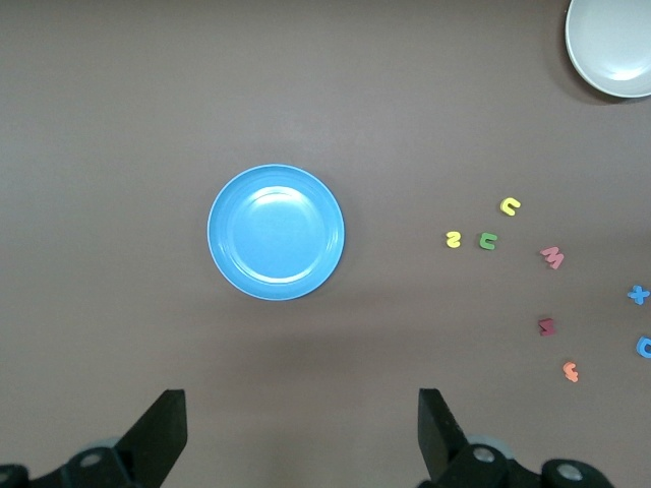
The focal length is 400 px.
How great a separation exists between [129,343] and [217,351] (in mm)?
137

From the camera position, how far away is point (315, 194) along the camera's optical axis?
0.575 metres

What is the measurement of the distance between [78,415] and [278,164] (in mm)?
510

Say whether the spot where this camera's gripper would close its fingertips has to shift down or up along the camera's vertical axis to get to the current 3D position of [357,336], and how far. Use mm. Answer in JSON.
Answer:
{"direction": "down", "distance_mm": 74}

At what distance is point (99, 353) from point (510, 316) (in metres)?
0.646

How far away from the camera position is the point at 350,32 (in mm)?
560

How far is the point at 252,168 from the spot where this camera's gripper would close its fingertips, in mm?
441

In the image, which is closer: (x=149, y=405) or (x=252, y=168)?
(x=252, y=168)

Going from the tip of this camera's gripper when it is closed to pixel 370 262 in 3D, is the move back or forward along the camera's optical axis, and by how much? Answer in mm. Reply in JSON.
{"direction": "forward", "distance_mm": 436}

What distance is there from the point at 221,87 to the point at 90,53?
0.192 meters

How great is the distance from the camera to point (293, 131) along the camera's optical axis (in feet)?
1.890

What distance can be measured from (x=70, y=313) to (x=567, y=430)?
0.813 m

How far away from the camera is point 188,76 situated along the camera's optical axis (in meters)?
0.564

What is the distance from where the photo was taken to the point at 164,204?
58.6 centimetres

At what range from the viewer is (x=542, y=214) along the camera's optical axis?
0.596 m

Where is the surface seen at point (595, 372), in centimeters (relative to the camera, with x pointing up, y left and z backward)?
(-20.0, -42.9, -62.7)

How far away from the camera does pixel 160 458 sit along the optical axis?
12.8 centimetres

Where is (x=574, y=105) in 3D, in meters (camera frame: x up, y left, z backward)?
(0.212, -0.363, -0.577)

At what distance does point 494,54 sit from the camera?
56.7cm

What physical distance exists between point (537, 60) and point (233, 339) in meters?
0.615

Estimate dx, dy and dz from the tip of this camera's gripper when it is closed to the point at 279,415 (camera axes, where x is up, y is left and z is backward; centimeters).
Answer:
(-20.5, 6.9, -46.3)

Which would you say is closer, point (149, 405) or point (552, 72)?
point (552, 72)

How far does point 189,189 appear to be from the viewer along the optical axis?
58.4cm

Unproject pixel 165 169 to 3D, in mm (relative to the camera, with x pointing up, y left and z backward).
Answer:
(117, 241, -580)
